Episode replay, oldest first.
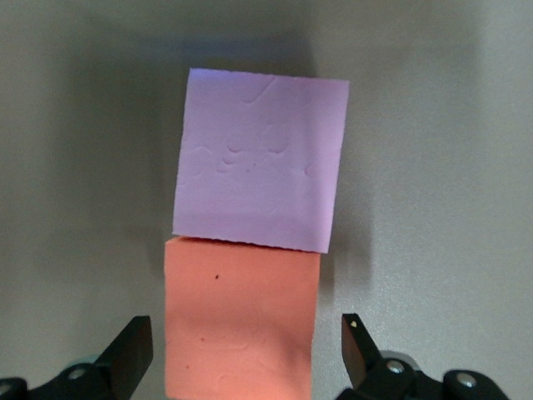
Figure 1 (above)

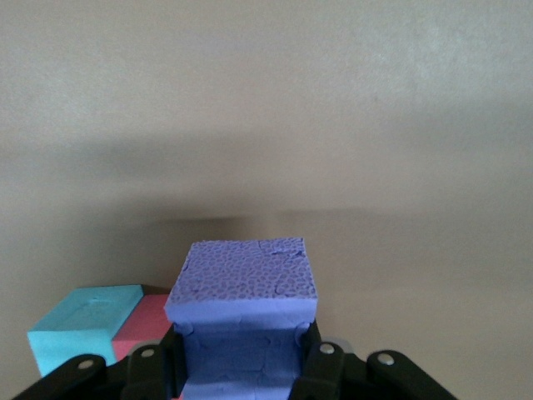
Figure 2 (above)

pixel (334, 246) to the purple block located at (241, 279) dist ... 15 centimetres.
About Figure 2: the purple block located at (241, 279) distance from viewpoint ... 13 centimetres.
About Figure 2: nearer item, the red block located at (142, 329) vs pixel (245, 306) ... Pixel (245, 306).
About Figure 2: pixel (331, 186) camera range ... 25 centimetres.
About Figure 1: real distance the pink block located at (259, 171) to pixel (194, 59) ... 10 centimetres.
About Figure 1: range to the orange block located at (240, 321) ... 12 centimetres.
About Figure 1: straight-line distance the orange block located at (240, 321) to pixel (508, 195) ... 15 centimetres.
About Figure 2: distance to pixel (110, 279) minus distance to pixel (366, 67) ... 5 centimetres.
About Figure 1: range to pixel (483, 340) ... 17 centimetres.
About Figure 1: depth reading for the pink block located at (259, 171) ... 12 centimetres.
